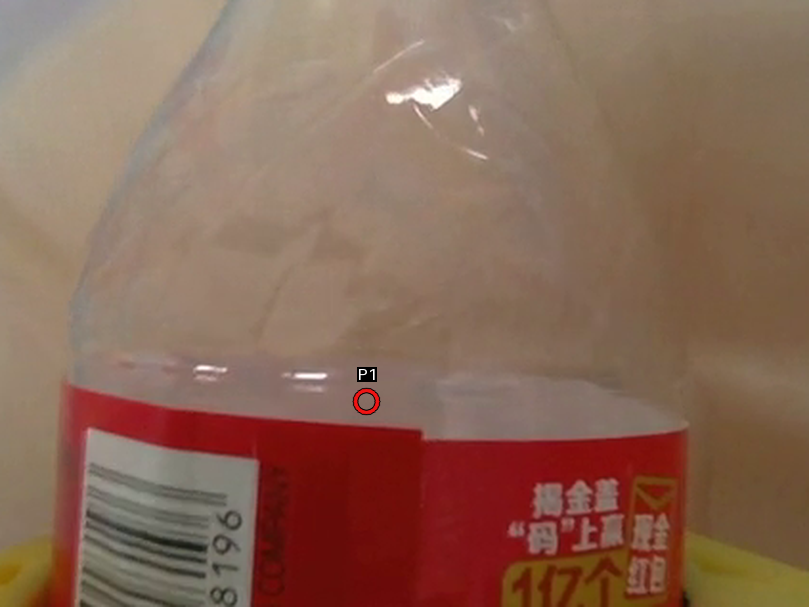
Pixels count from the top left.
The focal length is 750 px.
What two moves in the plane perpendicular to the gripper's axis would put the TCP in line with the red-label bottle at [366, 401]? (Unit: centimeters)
0.1 cm right / 3.8 cm up
